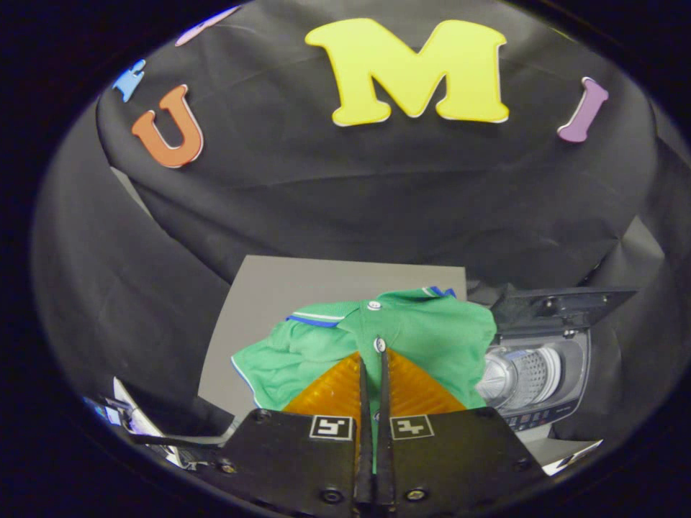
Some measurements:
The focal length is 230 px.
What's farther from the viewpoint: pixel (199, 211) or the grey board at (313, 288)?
pixel (199, 211)

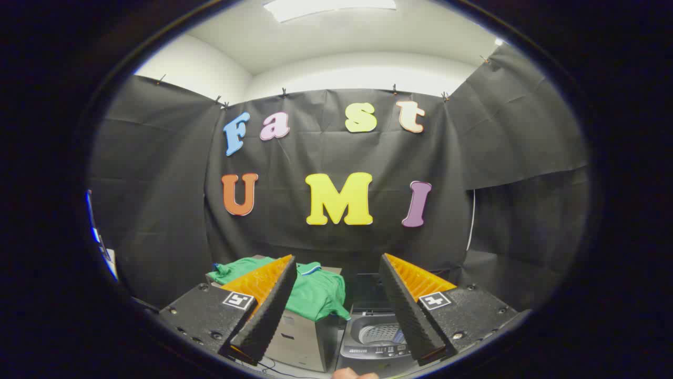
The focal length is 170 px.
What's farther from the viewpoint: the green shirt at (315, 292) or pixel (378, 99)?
pixel (378, 99)

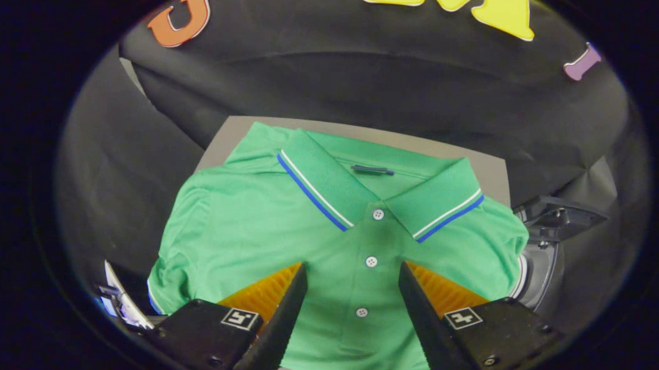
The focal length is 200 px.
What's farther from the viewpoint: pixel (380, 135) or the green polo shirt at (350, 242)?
pixel (380, 135)

